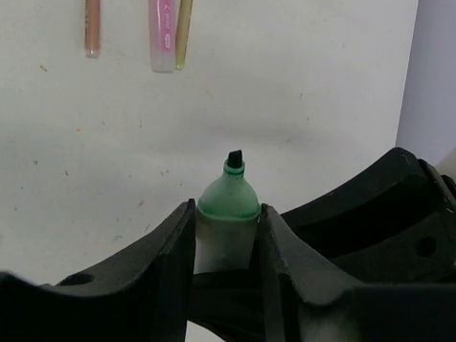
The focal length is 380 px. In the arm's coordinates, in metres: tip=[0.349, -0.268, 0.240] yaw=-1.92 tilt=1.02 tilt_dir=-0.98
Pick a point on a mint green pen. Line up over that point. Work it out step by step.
Mint green pen: pixel (228, 196)
Going straight down, the gripper lands at: (229, 211)
Offset right in the image ≈ -0.011 m
Offset up in the image ≈ 0.009 m
Image right, in the arm's axes = (cos(yaw), sin(yaw)) = (cos(-1.92), sin(-1.92)) = (-0.342, -0.940)
Image up, in the arm's axes = (-sin(yaw), cos(yaw)) = (0.940, -0.342)
Move = offset right × image right + offset up × image up = -0.011 × (-0.342, -0.940) + 0.009 × (0.940, -0.342) = (0.012, 0.007) m
New position = tip + move = (0.349, -0.268) + (0.012, 0.007) = (0.361, -0.261) m
Length of the move = √(0.012² + 0.007²) = 0.014 m
Lined up to begin with (within 0.02 m)? 0.014 < 0.02, so yes
